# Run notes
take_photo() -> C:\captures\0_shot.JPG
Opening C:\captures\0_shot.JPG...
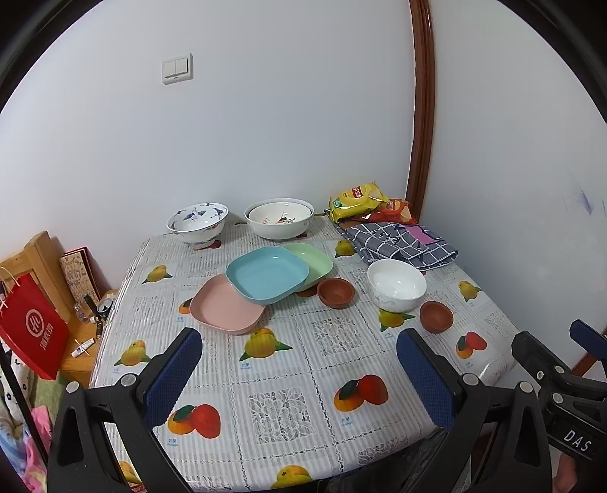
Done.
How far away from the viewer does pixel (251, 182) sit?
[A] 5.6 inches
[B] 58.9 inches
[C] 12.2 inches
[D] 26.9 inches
D
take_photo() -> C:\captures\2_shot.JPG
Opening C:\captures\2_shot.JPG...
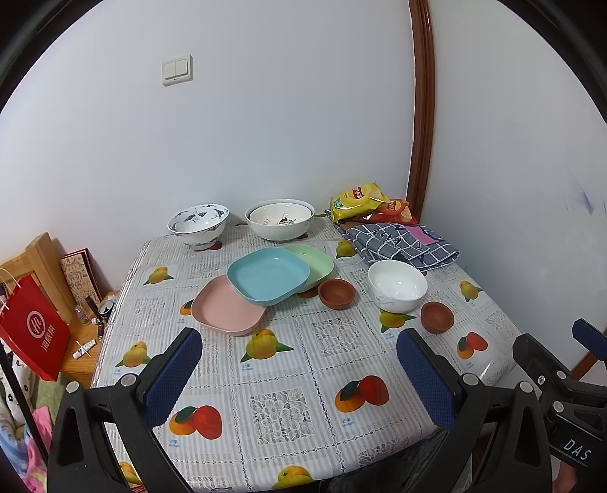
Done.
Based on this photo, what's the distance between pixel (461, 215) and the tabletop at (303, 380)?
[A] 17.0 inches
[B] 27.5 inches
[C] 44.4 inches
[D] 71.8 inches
B
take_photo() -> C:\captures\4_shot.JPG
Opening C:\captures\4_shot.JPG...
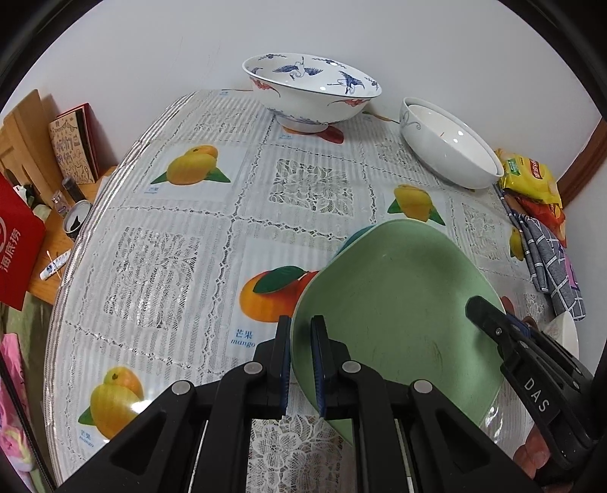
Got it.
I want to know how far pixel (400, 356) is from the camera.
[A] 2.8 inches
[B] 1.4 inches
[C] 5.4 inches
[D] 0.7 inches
C
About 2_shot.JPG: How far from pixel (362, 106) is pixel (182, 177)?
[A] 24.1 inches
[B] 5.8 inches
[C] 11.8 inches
A
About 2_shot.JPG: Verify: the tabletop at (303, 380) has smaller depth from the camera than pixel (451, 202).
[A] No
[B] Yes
B
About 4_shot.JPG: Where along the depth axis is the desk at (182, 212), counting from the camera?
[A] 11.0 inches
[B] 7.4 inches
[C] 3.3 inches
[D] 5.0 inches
B
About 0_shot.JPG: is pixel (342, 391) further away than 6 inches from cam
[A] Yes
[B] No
A
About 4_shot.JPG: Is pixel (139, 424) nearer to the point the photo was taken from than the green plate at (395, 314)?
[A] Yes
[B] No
A
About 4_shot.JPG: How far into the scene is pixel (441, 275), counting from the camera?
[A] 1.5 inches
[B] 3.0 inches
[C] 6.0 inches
C
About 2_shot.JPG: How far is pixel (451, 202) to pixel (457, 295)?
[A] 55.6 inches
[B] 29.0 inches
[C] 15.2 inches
C
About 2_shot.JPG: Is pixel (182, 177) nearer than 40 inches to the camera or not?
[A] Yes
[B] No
A
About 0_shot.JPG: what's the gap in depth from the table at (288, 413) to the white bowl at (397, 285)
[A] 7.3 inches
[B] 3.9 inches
A
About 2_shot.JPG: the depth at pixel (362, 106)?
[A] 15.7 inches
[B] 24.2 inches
B
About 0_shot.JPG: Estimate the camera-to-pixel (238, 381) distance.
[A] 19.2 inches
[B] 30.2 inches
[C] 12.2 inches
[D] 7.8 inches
C
